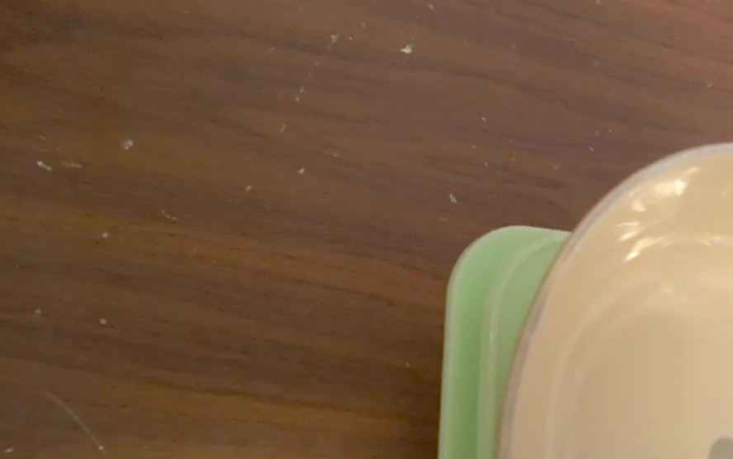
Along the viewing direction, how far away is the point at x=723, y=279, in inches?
4.9 in
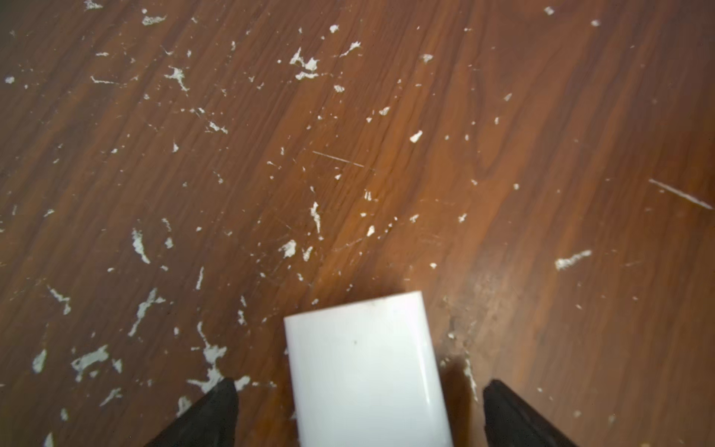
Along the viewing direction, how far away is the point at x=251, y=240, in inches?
4.7 in
